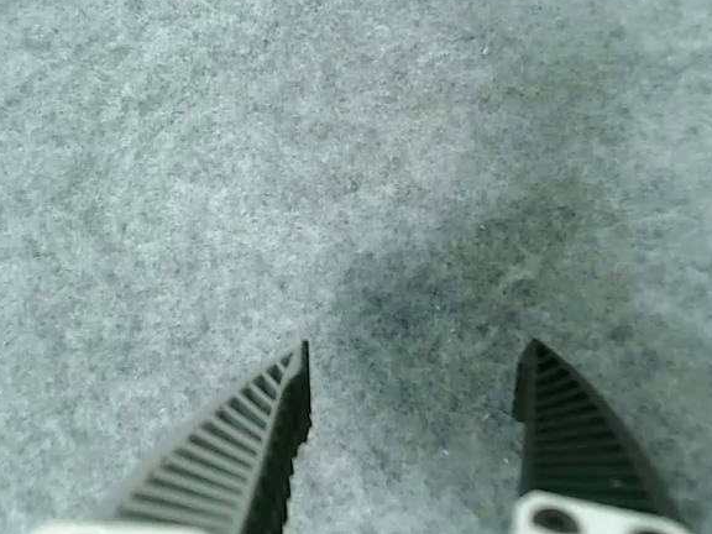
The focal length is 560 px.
Q1. Are the camera and the surface at <186, 16> separated by more than 0.3m? Answer yes or no.
A1. No.

Q2. How far would I have to move to get from the surface at <436, 352> to the surface at <434, 58> in a straight line?
A2. 0.074m.

Q3. How far away from the viewer does the surface at <225, 343> sit?
A3. 0.148m.

Q4. please estimate depth for the surface at <436, 352>
A4. 0.143m.

Q5. Guess how far the surface at <681, 15> is from the lens.
A5. 0.133m.

Q6. How far into the scene is the surface at <703, 223>, counting from the camera?
A6. 0.135m.

